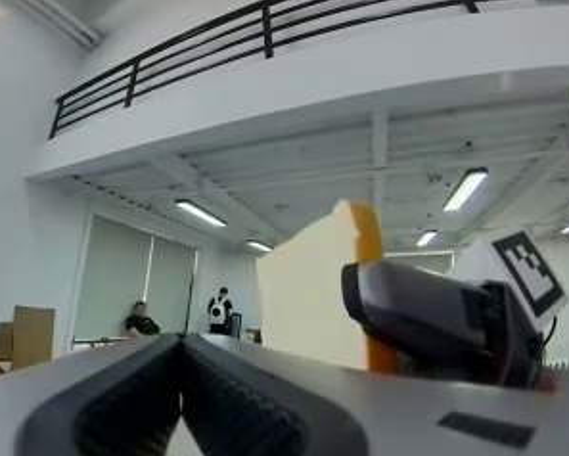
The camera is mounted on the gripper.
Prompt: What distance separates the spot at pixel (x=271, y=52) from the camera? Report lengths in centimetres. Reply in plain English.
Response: From the viewpoint of this photo, the spot at pixel (x=271, y=52) is 208.2 centimetres away.

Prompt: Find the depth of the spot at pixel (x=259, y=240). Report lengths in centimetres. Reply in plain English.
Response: In this image, the depth of the spot at pixel (x=259, y=240) is roughly 639.2 centimetres.

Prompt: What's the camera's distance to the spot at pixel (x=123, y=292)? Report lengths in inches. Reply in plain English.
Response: In camera coordinates, the spot at pixel (x=123, y=292) has a depth of 178.1 inches.

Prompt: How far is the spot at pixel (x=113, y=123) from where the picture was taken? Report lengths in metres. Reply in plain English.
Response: The range from the camera to the spot at pixel (x=113, y=123) is 2.240 metres.

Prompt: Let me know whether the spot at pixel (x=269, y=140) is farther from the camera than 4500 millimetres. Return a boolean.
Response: false

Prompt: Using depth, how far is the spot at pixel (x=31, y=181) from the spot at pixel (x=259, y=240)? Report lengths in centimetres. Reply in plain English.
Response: In the real scene, the spot at pixel (x=31, y=181) and the spot at pixel (x=259, y=240) are separated by 461.9 centimetres, point to point.

